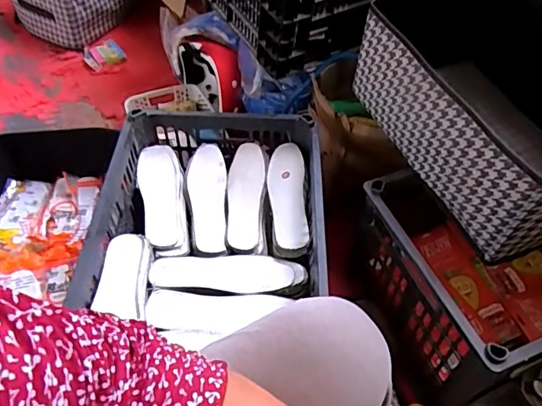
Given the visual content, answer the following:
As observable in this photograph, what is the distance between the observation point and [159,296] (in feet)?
2.418

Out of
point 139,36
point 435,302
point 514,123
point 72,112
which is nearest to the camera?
point 435,302

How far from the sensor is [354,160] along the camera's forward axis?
0.913m

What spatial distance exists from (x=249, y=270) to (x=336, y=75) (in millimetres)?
459

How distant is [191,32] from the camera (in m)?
1.176

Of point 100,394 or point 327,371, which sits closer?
point 100,394

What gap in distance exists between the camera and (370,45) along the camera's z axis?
77.4 centimetres

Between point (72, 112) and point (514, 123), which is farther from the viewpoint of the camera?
point (72, 112)

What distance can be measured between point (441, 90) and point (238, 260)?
399 millimetres

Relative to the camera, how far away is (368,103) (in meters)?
0.841

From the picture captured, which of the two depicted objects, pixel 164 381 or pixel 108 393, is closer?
pixel 108 393

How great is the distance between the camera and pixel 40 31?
1.608 metres

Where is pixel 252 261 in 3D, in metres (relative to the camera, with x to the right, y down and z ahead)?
(-0.030, 0.095, 0.771)

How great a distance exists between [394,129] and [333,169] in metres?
0.189

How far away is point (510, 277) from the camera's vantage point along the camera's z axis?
0.882 metres

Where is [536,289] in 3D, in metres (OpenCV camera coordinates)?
(0.490, 0.159, 0.867)

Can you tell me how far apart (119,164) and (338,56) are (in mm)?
478

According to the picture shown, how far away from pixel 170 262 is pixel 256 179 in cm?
22.1

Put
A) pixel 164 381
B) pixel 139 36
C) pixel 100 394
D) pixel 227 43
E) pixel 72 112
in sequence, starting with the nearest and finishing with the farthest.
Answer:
pixel 100 394, pixel 164 381, pixel 227 43, pixel 72 112, pixel 139 36

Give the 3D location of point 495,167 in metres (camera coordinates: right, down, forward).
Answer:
(0.288, -0.045, 0.603)

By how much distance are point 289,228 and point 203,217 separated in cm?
15.7

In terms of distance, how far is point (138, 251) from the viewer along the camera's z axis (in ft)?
2.426

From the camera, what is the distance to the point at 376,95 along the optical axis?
81.2 centimetres
